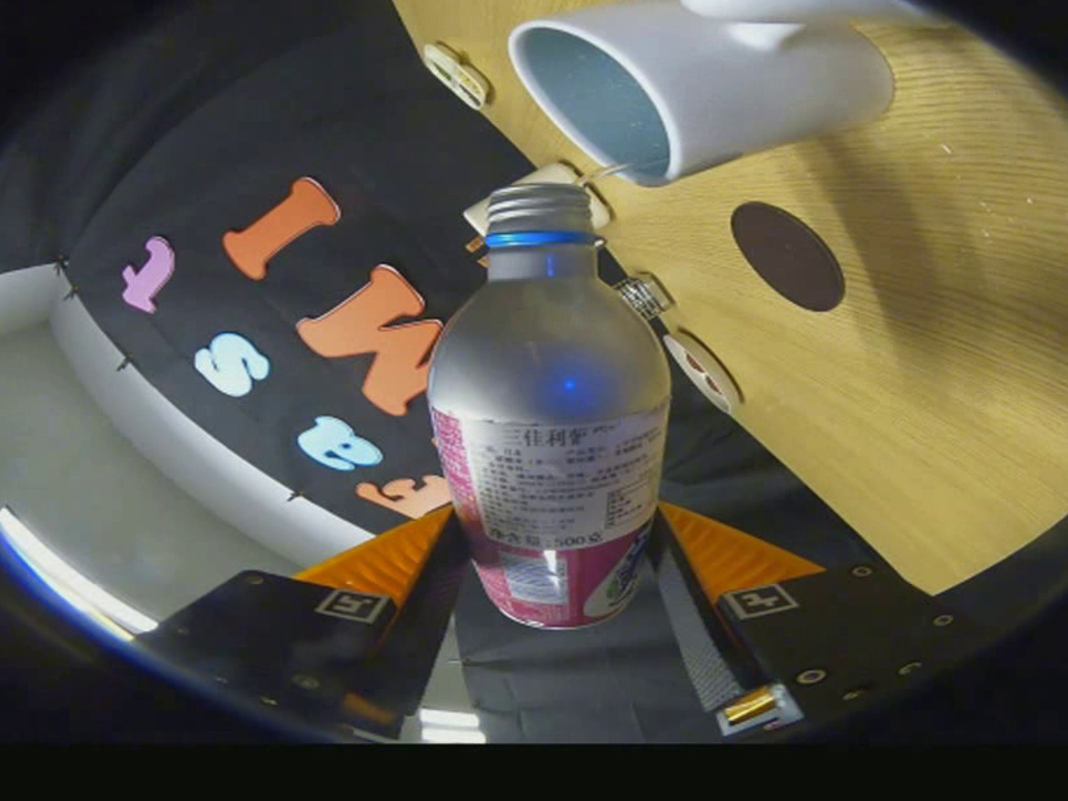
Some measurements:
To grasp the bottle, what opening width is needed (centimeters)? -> about 5.7 cm
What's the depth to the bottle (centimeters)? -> about 8.9 cm
